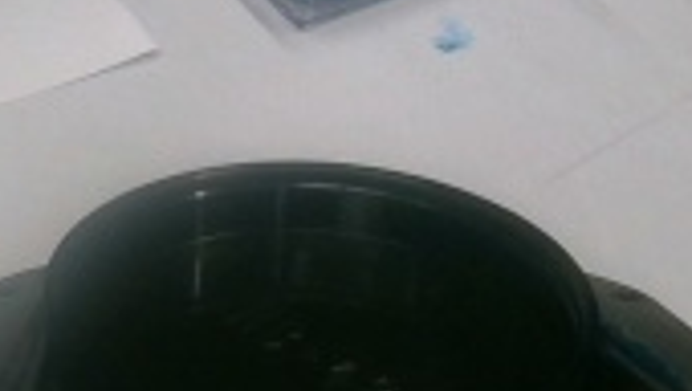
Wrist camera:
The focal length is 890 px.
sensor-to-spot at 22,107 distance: 7.4 inches
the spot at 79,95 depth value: 7.7 inches
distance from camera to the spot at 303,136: 8.1 inches
